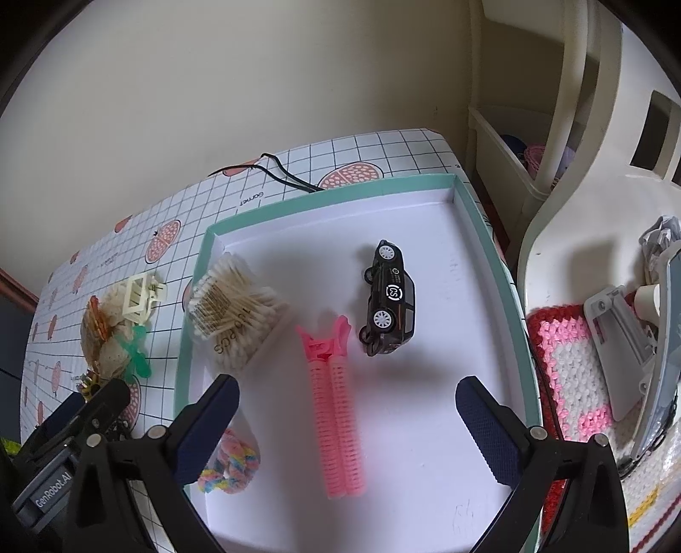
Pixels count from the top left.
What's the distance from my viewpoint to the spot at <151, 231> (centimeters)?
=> That's 29.6 cm.
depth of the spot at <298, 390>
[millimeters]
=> Around 164 mm.
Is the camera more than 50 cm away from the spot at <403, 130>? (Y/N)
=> N.
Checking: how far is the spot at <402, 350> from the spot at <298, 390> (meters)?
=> Approximately 0.073 m.
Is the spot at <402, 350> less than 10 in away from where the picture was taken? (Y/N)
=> Y.
